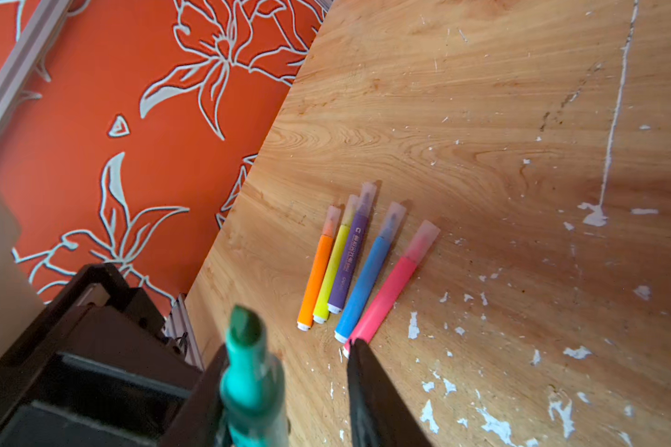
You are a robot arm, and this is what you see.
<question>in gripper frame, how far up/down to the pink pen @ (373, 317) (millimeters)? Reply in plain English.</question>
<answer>The up/down offset of the pink pen @ (373, 317) from the tool axis, in the gripper's frame, is 137 millimeters down.</answer>
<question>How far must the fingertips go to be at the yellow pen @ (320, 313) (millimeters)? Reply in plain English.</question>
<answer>About 245 millimeters from the yellow pen @ (320, 313).</answer>
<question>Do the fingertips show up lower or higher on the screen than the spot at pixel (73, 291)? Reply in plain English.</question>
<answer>In the photo, the fingertips appear lower than the spot at pixel (73, 291).</answer>
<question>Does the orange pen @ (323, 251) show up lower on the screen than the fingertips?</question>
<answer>No.</answer>
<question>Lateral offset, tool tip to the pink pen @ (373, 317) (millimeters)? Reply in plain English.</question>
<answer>For the pink pen @ (373, 317): 72 millimeters right.</answer>
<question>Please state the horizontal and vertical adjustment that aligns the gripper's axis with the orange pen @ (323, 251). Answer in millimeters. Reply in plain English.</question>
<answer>To line the gripper up with the orange pen @ (323, 251) in its own frame, it should move 38 millimeters right and 145 millimeters down.</answer>
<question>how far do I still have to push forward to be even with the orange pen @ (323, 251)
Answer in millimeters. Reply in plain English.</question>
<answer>Still 223 millimeters.</answer>
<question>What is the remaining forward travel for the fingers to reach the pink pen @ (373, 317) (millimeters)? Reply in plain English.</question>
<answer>About 130 millimeters.</answer>
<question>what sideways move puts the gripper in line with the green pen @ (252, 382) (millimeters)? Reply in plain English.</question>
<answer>Should be 7 millimeters left.</answer>
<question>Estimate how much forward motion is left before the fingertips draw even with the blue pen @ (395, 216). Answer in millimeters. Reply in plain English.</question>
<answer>Looks like 194 millimeters.</answer>
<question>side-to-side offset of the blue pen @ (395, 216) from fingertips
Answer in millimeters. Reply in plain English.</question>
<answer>Roughly 102 millimeters right for the blue pen @ (395, 216).</answer>
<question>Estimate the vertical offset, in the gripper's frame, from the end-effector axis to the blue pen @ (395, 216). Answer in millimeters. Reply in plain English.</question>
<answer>The up/down move of the end effector in its own frame that lines it up with the blue pen @ (395, 216) is 82 millimeters down.</answer>
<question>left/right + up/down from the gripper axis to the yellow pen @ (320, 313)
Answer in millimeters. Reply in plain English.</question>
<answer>To line the gripper up with the yellow pen @ (320, 313) in its own frame, it should move 31 millimeters right and 175 millimeters down.</answer>
